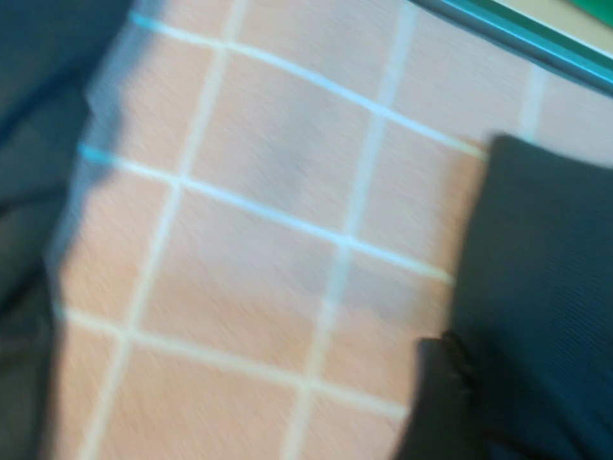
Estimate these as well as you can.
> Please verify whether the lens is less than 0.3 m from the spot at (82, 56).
yes
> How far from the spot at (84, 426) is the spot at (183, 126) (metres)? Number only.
0.079
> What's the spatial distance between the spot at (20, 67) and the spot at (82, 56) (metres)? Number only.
0.015
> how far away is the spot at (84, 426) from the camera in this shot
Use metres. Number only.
0.139
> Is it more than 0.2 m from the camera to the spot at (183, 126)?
no
